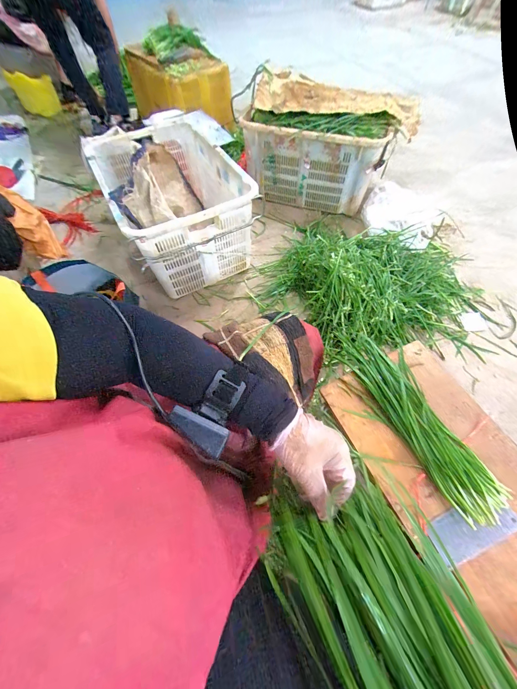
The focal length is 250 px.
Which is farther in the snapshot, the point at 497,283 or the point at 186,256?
the point at 497,283

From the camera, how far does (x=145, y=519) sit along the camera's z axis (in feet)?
0.625

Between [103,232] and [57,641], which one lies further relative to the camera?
[103,232]

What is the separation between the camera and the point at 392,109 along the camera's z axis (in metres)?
1.058

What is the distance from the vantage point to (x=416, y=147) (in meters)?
1.507

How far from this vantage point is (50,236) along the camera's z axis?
968 mm

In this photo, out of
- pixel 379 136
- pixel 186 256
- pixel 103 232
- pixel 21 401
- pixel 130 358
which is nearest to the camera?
pixel 21 401

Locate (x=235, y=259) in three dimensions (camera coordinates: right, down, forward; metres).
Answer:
(-0.093, -0.346, 1.034)

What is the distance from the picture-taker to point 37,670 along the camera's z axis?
5.02 inches

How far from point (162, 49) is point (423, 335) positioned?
190.8 cm

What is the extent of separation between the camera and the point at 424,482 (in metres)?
0.501

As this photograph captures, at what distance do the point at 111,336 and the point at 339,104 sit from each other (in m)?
1.397

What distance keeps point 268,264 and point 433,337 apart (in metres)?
0.717

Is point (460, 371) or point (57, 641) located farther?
point (460, 371)

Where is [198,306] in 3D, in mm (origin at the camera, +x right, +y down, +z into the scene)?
(-250, -157, 1055)

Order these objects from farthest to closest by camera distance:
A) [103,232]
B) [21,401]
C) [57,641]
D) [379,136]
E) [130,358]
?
1. [103,232]
2. [379,136]
3. [130,358]
4. [21,401]
5. [57,641]

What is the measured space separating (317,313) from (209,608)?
85.2 centimetres

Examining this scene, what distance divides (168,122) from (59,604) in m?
1.497

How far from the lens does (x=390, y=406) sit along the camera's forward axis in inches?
21.95

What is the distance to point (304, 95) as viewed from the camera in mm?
1117

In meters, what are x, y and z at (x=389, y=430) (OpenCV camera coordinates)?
(0.279, 0.184, 0.543)

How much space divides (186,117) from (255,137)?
335 millimetres

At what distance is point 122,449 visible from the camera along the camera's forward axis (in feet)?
0.634
